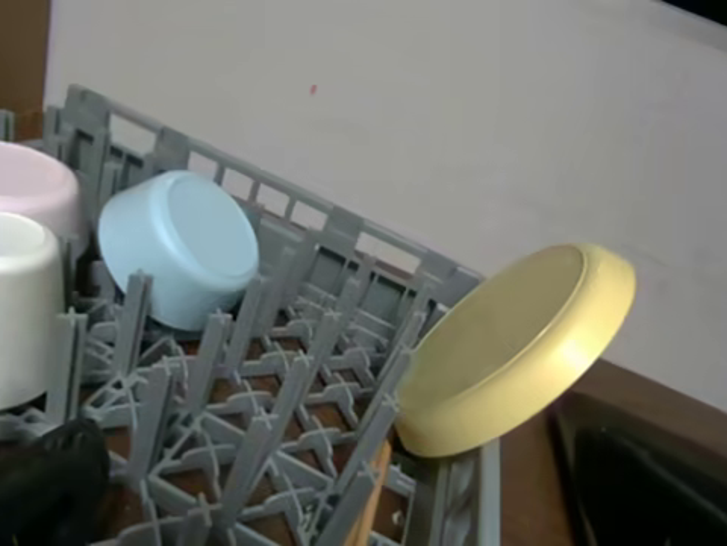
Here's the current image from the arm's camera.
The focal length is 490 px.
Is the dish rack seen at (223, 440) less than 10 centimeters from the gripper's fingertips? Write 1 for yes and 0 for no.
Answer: 0
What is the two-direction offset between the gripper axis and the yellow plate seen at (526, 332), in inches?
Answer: 4.1 inches right and 2.9 inches down
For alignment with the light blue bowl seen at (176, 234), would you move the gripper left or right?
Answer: Left
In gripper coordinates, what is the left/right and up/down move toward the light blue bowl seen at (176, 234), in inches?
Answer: 4.1 inches left and 1.7 inches down
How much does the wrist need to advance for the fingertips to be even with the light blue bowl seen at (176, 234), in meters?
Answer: 0.225 meters
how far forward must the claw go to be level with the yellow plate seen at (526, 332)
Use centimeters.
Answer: 15.4 centimeters
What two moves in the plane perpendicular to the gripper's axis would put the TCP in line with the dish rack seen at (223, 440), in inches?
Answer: 2.8 inches left and 6.2 inches down
